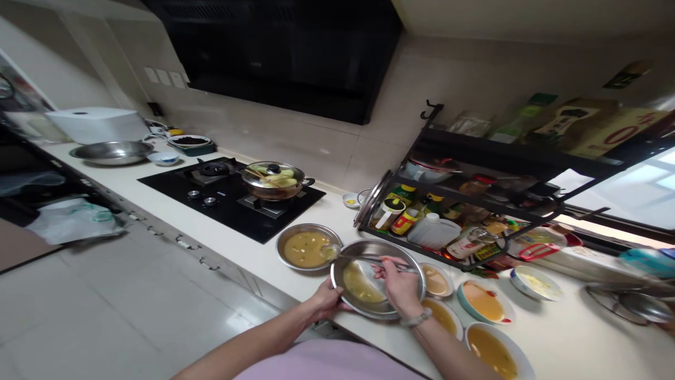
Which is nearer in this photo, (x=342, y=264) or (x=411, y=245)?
(x=342, y=264)

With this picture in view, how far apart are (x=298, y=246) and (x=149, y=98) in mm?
1516

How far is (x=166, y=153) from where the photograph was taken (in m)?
0.926

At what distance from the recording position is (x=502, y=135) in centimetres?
47.9

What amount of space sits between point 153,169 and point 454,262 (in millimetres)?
1455

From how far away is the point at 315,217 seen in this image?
2.431ft

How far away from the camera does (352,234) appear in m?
0.702

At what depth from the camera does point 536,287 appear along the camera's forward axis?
0.588 metres

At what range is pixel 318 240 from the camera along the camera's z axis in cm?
60.5

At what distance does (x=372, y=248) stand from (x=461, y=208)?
372 mm

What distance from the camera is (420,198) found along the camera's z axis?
73.0 cm

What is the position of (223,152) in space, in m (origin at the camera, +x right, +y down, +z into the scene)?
(-0.780, -0.339, 1.149)

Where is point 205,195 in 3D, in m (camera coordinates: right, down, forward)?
(-0.598, 0.032, 0.745)

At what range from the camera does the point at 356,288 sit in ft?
1.600

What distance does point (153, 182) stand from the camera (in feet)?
2.572

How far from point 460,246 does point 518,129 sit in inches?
18.55

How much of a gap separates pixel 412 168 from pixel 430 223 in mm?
259

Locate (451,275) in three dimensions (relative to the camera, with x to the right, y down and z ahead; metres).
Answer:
(0.391, 0.391, 0.600)

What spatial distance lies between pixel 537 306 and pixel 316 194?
940 mm
